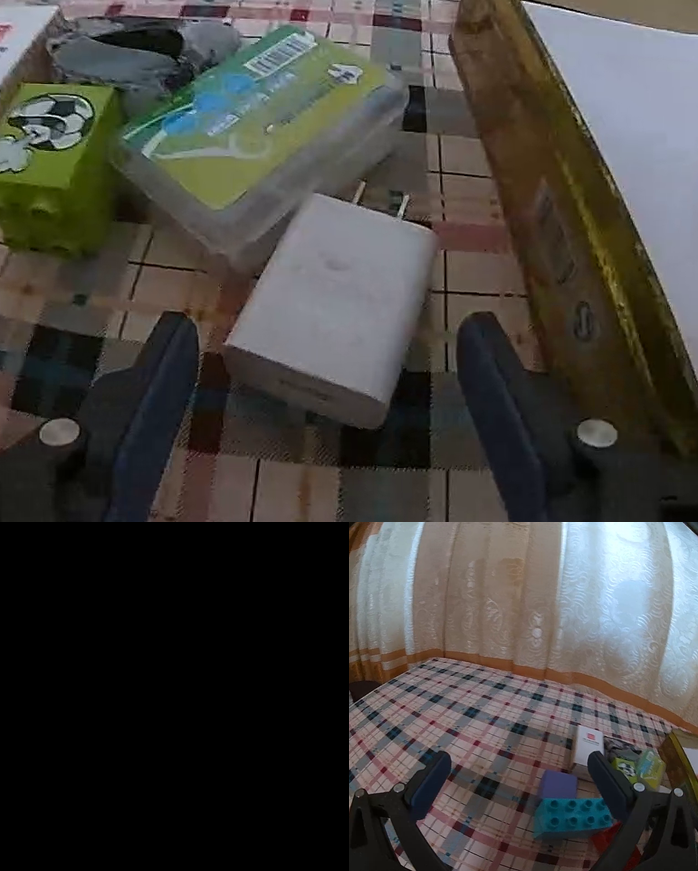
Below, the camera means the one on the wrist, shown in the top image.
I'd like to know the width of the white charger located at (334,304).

about 36 mm

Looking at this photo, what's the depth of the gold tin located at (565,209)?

about 123 mm

